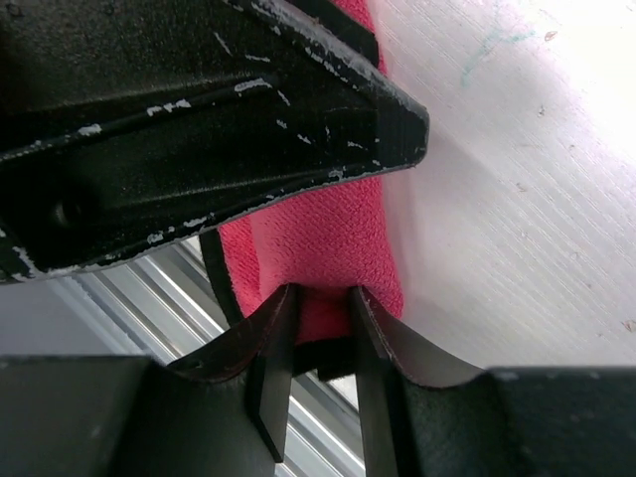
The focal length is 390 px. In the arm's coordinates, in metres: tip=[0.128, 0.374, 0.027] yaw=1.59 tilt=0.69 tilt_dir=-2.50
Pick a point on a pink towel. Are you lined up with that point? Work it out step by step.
Pink towel: pixel (321, 240)
Going straight down, the gripper lands at: (322, 291)
Error right in the picture ≈ 0.004 m
Error up in the picture ≈ 0.023 m
Picture right, in the arm's axes = (cos(yaw), sin(yaw)) = (cos(1.59), sin(1.59)) = (-0.019, 1.000)
Picture up, in the arm's axes = (-sin(yaw), cos(yaw)) = (-1.000, -0.019)
Move = error right × picture right + error up × picture up = 0.004 × (-0.019, 1.000) + 0.023 × (-1.000, -0.019) = (-0.023, 0.004) m
Goal = tip + move = (0.128, 0.374) + (-0.023, 0.004) = (0.105, 0.378) m
Length of the move = √((-0.023)² + 0.004²) = 0.023 m
Lined up (within 0.02 m)? 0.023 ≥ 0.02, so no
